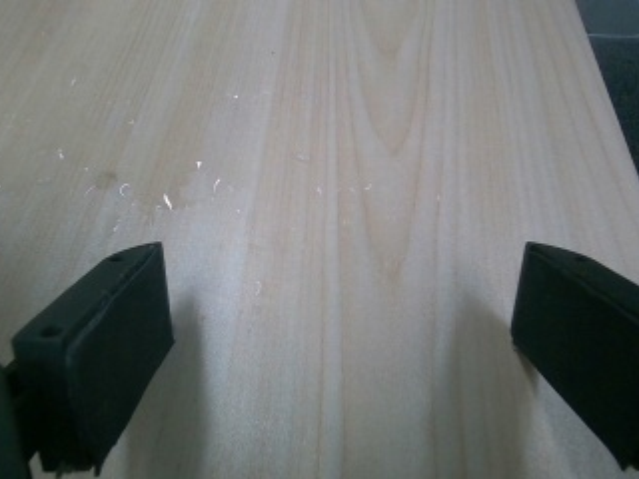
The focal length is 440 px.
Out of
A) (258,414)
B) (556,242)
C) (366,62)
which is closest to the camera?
(258,414)

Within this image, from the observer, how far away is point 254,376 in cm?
9.9

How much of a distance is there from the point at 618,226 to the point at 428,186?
0.177ft

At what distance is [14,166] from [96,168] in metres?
0.024

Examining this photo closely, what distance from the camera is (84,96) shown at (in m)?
0.137

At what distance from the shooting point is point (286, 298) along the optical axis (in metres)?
0.109

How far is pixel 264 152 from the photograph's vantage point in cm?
13.0

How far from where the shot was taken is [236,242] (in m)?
0.115

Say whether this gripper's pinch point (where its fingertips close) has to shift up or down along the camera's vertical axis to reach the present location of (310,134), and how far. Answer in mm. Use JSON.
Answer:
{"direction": "up", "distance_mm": 40}

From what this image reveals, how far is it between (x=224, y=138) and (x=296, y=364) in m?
0.072

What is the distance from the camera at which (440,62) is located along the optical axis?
15.4 centimetres

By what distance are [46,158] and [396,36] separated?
0.125 m

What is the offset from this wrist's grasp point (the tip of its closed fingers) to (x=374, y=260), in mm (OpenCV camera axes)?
(10, -2, 1)

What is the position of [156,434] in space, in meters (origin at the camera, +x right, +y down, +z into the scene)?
(-0.035, 0.042, 0.092)

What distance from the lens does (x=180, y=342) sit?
10.2 cm

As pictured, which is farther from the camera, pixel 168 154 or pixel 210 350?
pixel 168 154

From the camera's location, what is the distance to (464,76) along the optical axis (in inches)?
5.93

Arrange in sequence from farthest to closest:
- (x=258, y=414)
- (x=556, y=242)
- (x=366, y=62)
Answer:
(x=366, y=62) > (x=556, y=242) > (x=258, y=414)

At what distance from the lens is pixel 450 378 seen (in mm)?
102

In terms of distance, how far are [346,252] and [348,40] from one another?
85mm

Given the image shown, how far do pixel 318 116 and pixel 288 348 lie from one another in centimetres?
7.4

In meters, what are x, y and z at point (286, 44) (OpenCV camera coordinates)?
(-0.012, -0.069, 0.154)

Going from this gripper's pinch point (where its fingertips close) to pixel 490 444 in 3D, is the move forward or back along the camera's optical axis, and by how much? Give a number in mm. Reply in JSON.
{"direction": "back", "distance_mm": 18}

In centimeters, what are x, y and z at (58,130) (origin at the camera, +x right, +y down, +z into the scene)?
(-8.1, -3.4, 13.0)

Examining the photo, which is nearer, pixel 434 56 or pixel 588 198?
pixel 588 198

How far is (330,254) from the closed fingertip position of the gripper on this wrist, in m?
0.004
